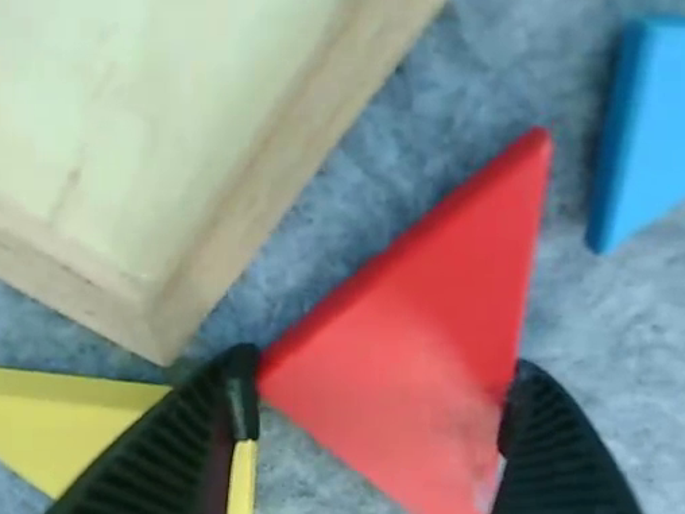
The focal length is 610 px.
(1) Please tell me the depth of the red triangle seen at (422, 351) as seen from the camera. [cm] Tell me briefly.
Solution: In camera coordinates, the red triangle seen at (422, 351) has a depth of 10.3 cm.
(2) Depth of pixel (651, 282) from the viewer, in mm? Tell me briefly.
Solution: The estimated depth of pixel (651, 282) from the camera is 106 mm.
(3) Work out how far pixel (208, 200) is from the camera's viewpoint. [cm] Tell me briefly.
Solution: Pixel (208, 200) sits 10.0 cm from the camera.
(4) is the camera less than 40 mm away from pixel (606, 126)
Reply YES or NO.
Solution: NO
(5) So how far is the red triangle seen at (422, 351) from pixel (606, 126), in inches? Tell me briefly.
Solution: The distance from the red triangle seen at (422, 351) to pixel (606, 126) is 1.8 in.
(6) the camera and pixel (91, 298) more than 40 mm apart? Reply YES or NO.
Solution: YES
